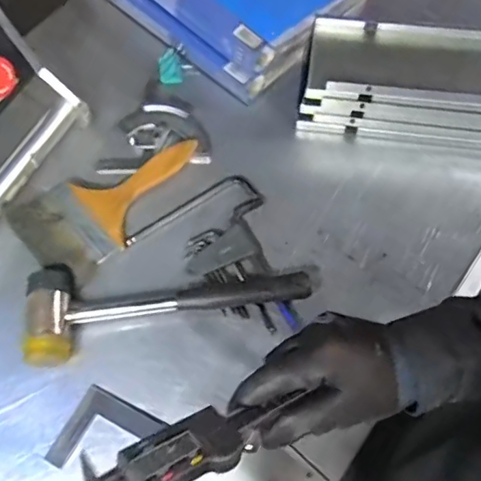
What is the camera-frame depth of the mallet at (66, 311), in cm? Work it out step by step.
Edge pixels: (26, 292), (313, 292)
True span parallel to the image plane ~ 30.6 cm
Span in pixels = 313 - 26 = 287 px
Focal length ~ 540 px
Depth = focal length * true span / span in pixels = 540 * 30.6 / 287 = 57.6 cm
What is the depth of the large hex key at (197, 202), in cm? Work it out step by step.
Edge pixels: (126, 247), (248, 180)
True span parallel to the image plane ~ 16.4 cm
Span in pixels = sqrt((248 - 126)**2 + (247 - 180)**2) = 139 px
Depth = focal length * true span / span in pixels = 540 * 16.4 / 139 = 63.7 cm
